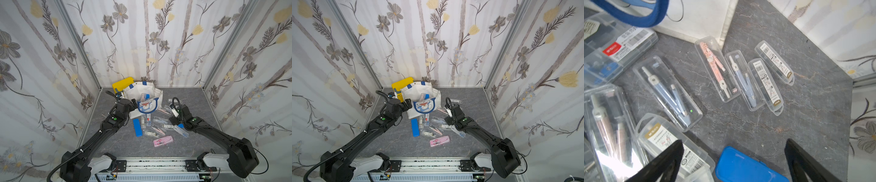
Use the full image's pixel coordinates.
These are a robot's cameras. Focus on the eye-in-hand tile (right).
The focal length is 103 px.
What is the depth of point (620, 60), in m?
0.172
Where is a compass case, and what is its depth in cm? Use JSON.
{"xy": [667, 93], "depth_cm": 19.5}
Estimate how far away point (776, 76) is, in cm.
29.5
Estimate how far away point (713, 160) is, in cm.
19.6
